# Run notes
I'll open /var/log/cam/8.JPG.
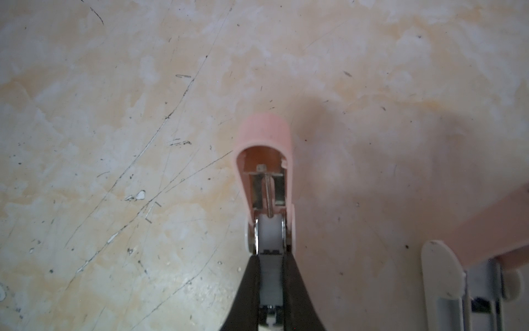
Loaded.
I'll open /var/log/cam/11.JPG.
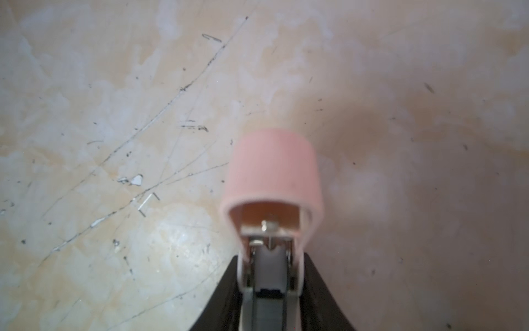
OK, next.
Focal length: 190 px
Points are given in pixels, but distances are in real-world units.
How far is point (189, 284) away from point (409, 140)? Roughly 140 mm
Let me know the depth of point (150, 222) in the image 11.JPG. Roughly 106 mm
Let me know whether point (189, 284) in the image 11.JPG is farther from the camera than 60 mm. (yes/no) Yes
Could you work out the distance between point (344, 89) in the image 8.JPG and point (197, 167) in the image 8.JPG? Roughly 118 mm
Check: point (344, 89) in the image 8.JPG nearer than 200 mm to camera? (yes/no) Yes
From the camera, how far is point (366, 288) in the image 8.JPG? Roughly 112 mm
